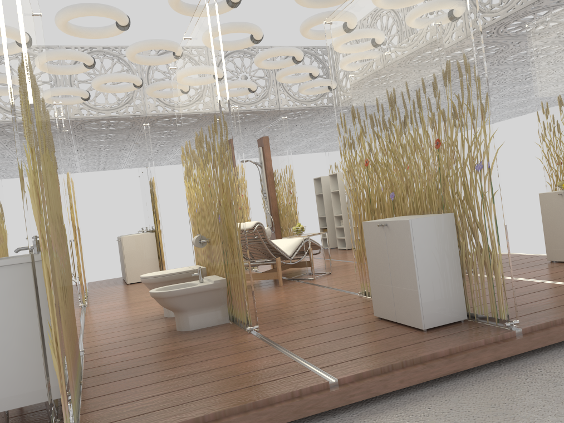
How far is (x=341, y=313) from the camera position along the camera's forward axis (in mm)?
4021

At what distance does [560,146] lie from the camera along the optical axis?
529 centimetres

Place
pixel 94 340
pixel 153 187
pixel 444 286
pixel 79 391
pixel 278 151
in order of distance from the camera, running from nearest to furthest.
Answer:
pixel 79 391 → pixel 444 286 → pixel 94 340 → pixel 153 187 → pixel 278 151

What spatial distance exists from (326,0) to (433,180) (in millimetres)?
2775

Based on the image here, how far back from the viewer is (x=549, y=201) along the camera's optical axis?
16.6ft

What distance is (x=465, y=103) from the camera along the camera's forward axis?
308 cm

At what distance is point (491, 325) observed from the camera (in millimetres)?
3123

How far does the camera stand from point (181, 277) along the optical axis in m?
4.75

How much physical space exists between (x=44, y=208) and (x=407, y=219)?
2.17 metres

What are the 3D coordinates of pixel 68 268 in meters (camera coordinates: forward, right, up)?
(3.04, -1.32, -0.35)

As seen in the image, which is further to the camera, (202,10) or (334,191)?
(334,191)

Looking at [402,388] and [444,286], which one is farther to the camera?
[444,286]

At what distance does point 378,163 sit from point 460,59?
1.18 m

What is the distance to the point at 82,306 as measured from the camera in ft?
20.4

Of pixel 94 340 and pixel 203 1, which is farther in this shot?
pixel 94 340

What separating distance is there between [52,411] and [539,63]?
5612mm

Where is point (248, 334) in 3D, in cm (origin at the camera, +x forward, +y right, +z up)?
(369, -25, -92)

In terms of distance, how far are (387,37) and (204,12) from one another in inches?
55.8

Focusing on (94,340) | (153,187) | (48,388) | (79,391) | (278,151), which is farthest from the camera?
(278,151)

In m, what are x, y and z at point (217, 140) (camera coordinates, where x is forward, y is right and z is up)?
(3.87, -0.50, 0.56)

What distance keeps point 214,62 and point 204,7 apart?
446 millimetres

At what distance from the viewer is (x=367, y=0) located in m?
3.93

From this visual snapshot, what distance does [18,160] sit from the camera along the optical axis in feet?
6.67
